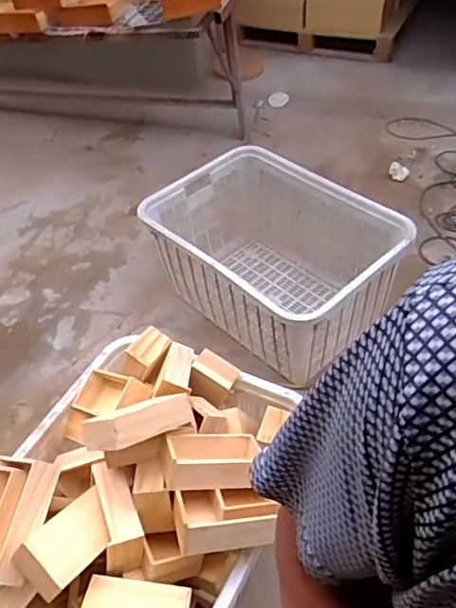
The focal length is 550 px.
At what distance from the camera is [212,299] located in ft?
6.22

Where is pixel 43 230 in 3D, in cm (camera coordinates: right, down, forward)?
(-79.0, -31.4, 239.3)

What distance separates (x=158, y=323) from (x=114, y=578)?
1.04 metres

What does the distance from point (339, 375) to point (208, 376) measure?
1.03 m

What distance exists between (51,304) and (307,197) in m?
1.03

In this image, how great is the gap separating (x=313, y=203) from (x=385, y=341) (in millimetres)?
1661

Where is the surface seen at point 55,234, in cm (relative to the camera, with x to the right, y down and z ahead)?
(-73.6, -29.7, 238.9)

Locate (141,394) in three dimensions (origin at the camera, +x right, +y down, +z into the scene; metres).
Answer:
(-0.198, 0.208, 1.275)

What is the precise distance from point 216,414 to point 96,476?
0.28m

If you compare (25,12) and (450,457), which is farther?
(25,12)

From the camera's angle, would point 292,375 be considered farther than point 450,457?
Yes

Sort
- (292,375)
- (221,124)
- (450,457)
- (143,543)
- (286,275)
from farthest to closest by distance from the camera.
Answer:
1. (221,124)
2. (286,275)
3. (292,375)
4. (143,543)
5. (450,457)

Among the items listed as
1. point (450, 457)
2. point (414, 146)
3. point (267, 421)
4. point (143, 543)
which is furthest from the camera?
point (414, 146)

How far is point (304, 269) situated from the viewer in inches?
80.89

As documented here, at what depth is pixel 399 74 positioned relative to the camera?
244.5 centimetres

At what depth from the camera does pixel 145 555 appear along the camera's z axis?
108.1 cm

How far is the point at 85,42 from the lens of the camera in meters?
2.26

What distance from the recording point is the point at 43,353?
194.0 cm

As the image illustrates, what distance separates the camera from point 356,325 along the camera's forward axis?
1.76 meters

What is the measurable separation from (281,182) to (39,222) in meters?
1.10

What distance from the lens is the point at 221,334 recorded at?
1.94 meters

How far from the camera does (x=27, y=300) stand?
6.966ft

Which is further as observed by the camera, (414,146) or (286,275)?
(414,146)
